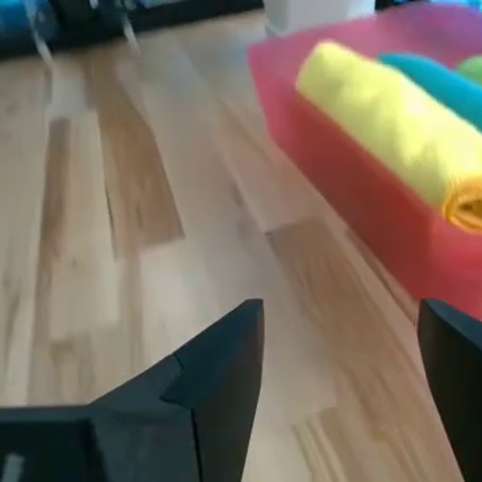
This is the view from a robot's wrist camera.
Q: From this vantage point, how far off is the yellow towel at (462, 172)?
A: 17.2 cm
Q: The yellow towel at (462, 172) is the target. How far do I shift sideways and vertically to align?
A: right 5.4 cm / up 2.2 cm
